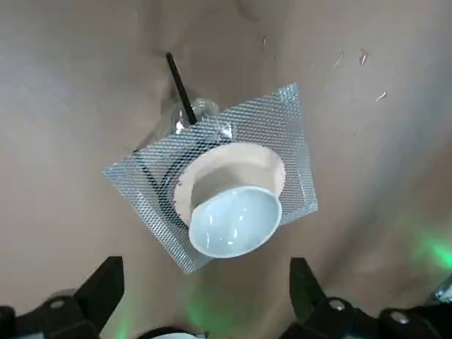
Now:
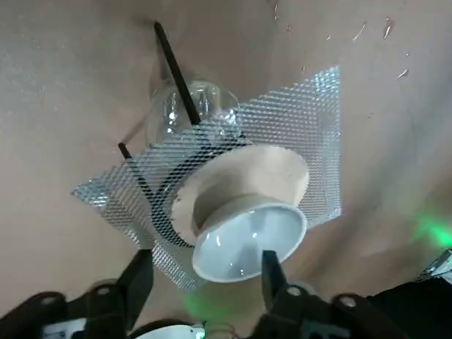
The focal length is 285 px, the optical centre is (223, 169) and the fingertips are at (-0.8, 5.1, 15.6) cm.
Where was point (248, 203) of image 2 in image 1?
[233, 186]
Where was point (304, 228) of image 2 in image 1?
[279, 211]
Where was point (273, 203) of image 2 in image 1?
[252, 187]
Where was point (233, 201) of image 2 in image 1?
[222, 186]
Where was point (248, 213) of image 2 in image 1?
[232, 194]
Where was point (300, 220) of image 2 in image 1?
[276, 204]
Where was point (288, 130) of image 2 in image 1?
[263, 132]
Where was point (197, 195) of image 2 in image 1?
[194, 182]
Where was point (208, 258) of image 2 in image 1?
[202, 234]
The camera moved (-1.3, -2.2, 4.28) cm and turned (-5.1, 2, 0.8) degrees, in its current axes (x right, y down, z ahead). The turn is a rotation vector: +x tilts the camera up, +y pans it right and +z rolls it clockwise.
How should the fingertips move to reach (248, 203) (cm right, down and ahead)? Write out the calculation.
In image 1: (233, 186)
Lens distortion: small
With the camera's turn undone = (233, 186) rotated by (5.1, -2, -0.8) degrees = (223, 161)
Parallax in y = 161 − 203 = -42 px
Pixels from centre = 161 − 169 = -8 px
Depth = (focal length × move down − pixels from centre × move ahead) / parallax = (285 × (-2.2) − (-8) × 4.28) / (-42) = (-627 − (-34.24)) / (-42) = -592.76 / (-42) = 14.1 cm
Right of the camera = (x − centre x) × depth / focal length = (248 − 223) × 14.1 / 285 = 1.2 cm
Down from the camera = (y − centre y) × depth / focal length = (203 − 169) × 14.1 / 285 = 1.7 cm
From the fingertips = (right, down, depth) − fingertips = (1.2, 1.7, 14.1) − (-0.8, 5.1, 15.6) = (2.0, -3.4, -1.5) cm
Would closing now pinch that exact spot? no
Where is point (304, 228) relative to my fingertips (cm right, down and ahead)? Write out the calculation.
In image 1: (279, 211)
Lens distortion: small
With the camera's turn undone = (279, 211) rotated by (5.1, -2, -0.8) degrees = (269, 184)
Parallax in y = 184 − 228 = -44 px
Pixels from centre = 184 − 169 = 15 px
Depth = (focal length × move down − pixels from centre × move ahead) / parallax = (285 × (-2.2) − 15 × 4.28) / (-44) = (-627 − 64.2) / (-44) = -691.2 / (-44) = 15.7 cm
Right of the camera = (x − centre x) × depth / focal length = (304 − 223) × 15.7 / 285 = 4.5 cm
Down from the camera = (y − centre y) × depth / focal length = (228 − 169) × 15.7 / 285 = 3.3 cm
From the fingertips = (right, down, depth) − fingertips = (4.5, 3.3, 15.7) − (-0.8, 5.1, 15.6) = (5.3, -1.8, 0.1) cm
Would closing now pinch that exact spot? no
